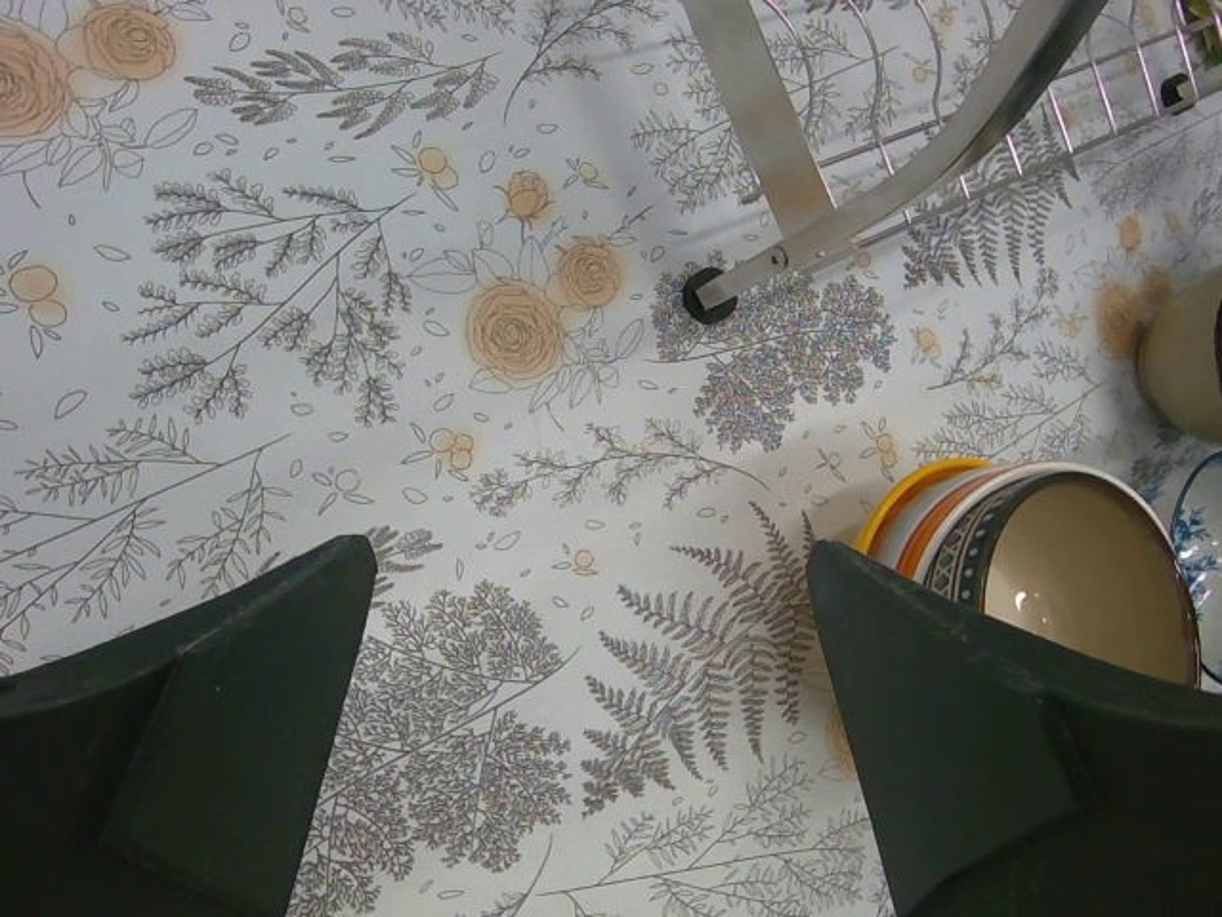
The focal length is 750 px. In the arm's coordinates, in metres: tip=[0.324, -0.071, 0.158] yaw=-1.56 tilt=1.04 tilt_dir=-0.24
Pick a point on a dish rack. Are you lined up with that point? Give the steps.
Dish rack: at (1062, 52)
Going straight down, the gripper lands at: (446, 554)
Offset right in the image ≈ 0.100 m
Offset up in the image ≈ 0.114 m
Image right, in the arm's axes = (cos(yaw), sin(yaw)) = (cos(-1.56), sin(-1.56)) = (0.011, -1.000)
Image up, in the arm's axes = (-sin(yaw), cos(yaw)) = (1.000, 0.011)
Move = offset right × image right + offset up × image up = 0.100 × (0.011, -1.000) + 0.114 × (1.000, 0.011) = (0.115, -0.099) m
Target = tip + move = (0.324, -0.071) + (0.115, -0.099) = (0.439, -0.170) m
Distance to move = √(0.115² + (-0.099)²) = 0.152 m
Lined up (within 0.02 m)? 0.152 ≥ 0.02, so no
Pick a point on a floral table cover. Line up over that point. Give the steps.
Floral table cover: at (346, 258)
Going straight down, the gripper lands at: (446, 554)
Offset right in the image ≈ -0.040 m
Offset up in the image ≈ 0.105 m
Image right, in the arm's axes = (cos(yaw), sin(yaw)) = (cos(-1.56), sin(-1.56)) = (0.011, -1.000)
Image up, in the arm's axes = (-sin(yaw), cos(yaw)) = (1.000, 0.011)
Move = offset right × image right + offset up × image up = -0.040 × (0.011, -1.000) + 0.105 × (1.000, 0.011) = (0.105, 0.041) m
Target = tip + move = (0.324, -0.071) + (0.105, 0.041) = (0.429, -0.030) m
Distance to move = √(0.105² + 0.041²) = 0.113 m
Already lined up (within 0.02 m)? 0.113 ≥ 0.02, so no
